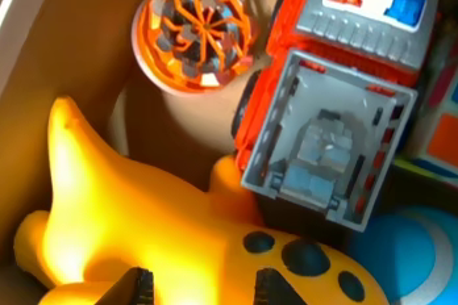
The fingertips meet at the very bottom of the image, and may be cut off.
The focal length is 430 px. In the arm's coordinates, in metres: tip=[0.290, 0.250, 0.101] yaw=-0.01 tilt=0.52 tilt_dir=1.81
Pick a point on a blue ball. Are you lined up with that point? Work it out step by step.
Blue ball: pixel (442, 285)
Going straight down, the gripper lands at: (216, 271)
Error right in the picture ~ 0.072 m
Error up in the picture ~ -0.007 m
Picture right, in the arm's axes = (cos(yaw), sin(yaw)) = (cos(-0.01), sin(-0.01)) = (1.000, -0.010)
Picture up, in the arm's axes = (-sin(yaw), cos(yaw)) = (0.010, 1.000)
Move = error right * picture right + error up * picture up = 0.072 * (1.000, -0.010) + (-0.007) * (0.010, 1.000) = (0.072, -0.008) m
New position = tip + move = (0.290, 0.250) + (0.072, -0.008) = (0.362, 0.242) m
Length of the move = sqrt(0.072**2 + (-0.008)**2) = 0.072 m
Lined up (within 0.02 m)? 0.072 >= 0.02, so no
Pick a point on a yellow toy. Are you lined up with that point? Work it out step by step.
Yellow toy: pixel (166, 226)
Going straight down, the gripper lands at: (216, 271)
Error right in the picture ~ -0.017 m
Error up in the picture ~ 0.012 m
Picture right, in the arm's axes = (cos(yaw), sin(yaw)) = (cos(-0.01), sin(-0.01)) = (1.000, -0.010)
Picture up, in the arm's axes = (-sin(yaw), cos(yaw)) = (0.010, 1.000)
Move = error right * picture right + error up * picture up = -0.017 * (1.000, -0.010) + 0.012 * (0.010, 1.000) = (-0.017, 0.012) m
New position = tip + move = (0.290, 0.250) + (-0.017, 0.012) = (0.273, 0.262) m
Length of the move = sqrt((-0.017)**2 + 0.012**2) = 0.021 m
Lined up (within 0.02 m)? 0.021 >= 0.02, so no
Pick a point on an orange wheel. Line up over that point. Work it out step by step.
Orange wheel: pixel (195, 32)
Going straight down, the gripper lands at: (216, 271)
Error right in the picture ~ -0.014 m
Error up in the picture ~ 0.088 m
Picture right, in the arm's axes = (cos(yaw), sin(yaw)) = (cos(-0.01), sin(-0.01)) = (1.000, -0.010)
Picture up, in the arm's axes = (-sin(yaw), cos(yaw)) = (0.010, 1.000)
Move = error right * picture right + error up * picture up = -0.014 * (1.000, -0.010) + 0.088 * (0.010, 1.000) = (-0.013, 0.088) m
New position = tip + move = (0.290, 0.250) + (-0.013, 0.088) = (0.277, 0.338) m
Length of the move = sqrt((-0.013)**2 + 0.088**2) = 0.089 m
Lined up already (within 0.02 m)? 0.089 >= 0.02, so no
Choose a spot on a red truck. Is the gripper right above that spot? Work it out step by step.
Red truck: pixel (337, 108)
Going straight down, the gripper lands at: (216, 271)
Error right in the picture ~ 0.037 m
Error up in the picture ~ 0.049 m
Picture right, in the arm's axes = (cos(yaw), sin(yaw)) = (cos(-0.01), sin(-0.01)) = (1.000, -0.010)
Picture up, in the arm's axes = (-sin(yaw), cos(yaw)) = (0.010, 1.000)
Move = error right * picture right + error up * picture up = 0.037 * (1.000, -0.010) + 0.049 * (0.010, 1.000) = (0.037, 0.049) m
New position = tip + move = (0.290, 0.250) + (0.037, 0.049) = (0.327, 0.299) m
Length of the move = sqrt(0.037**2 + 0.049**2) = 0.061 m
Lined up (within 0.02 m)? 0.061 >= 0.02, so no
